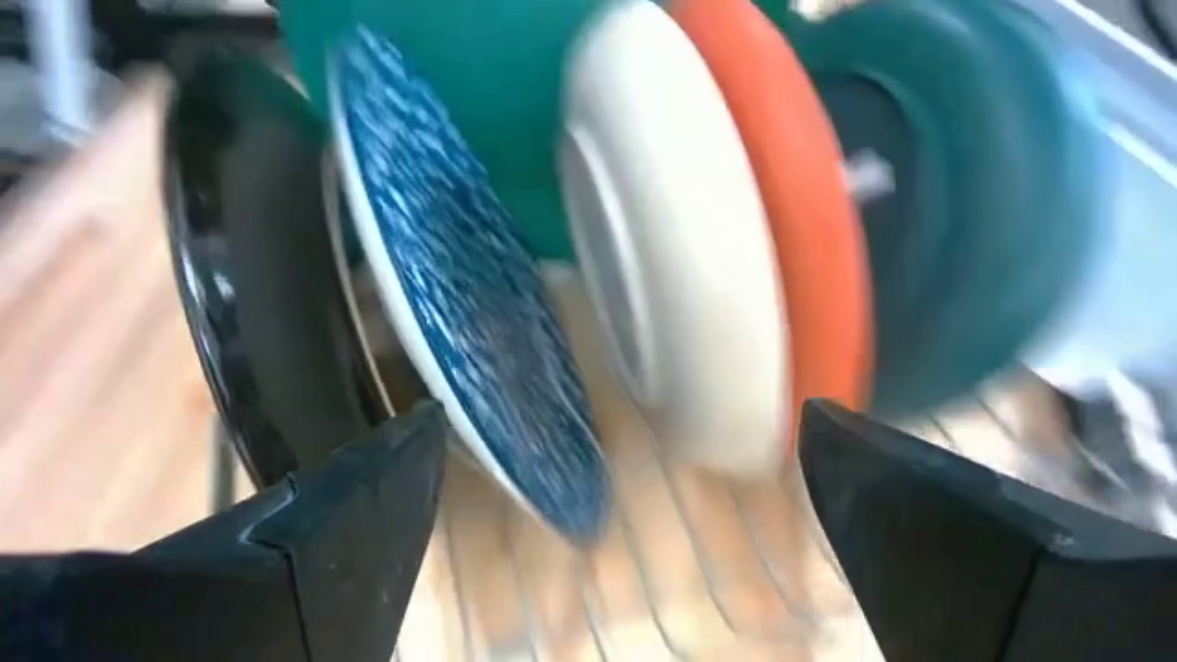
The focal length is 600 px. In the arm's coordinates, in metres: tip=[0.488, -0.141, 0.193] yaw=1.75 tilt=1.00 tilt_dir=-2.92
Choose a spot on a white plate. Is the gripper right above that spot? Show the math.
White plate: at (672, 239)
Where the gripper would land: (638, 626)
Gap right in the image ~ 0.013 m
Gap up in the image ~ 0.076 m
Image right, in the arm's axes = (cos(yaw), sin(yaw)) = (cos(1.75), sin(1.75)) = (-0.178, 0.984)
Image up, in the arm's axes = (-sin(yaw), cos(yaw)) = (-0.984, -0.178)
Move = gap right * image right + gap up * image up = 0.013 * (-0.178, 0.984) + 0.076 * (-0.984, -0.178) = (-0.077, -0.001) m
Goal = tip + move = (0.488, -0.141) + (-0.077, -0.001) = (0.411, -0.142) m
Length of the move = sqrt((-0.077)**2 + (-0.001)**2) = 0.077 m
Lined up (within 0.02 m)? 0.077 >= 0.02, so no
